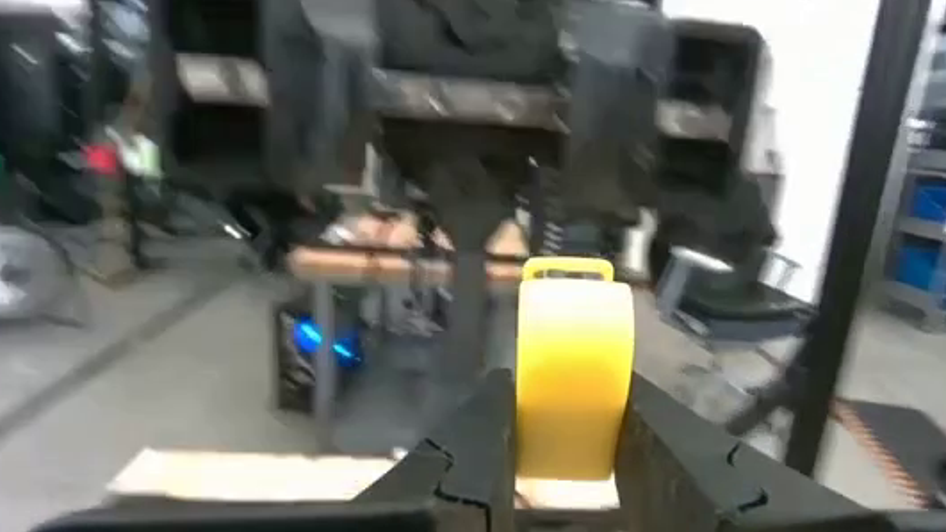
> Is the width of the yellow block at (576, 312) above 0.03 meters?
no
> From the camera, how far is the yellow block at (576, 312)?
85 millimeters
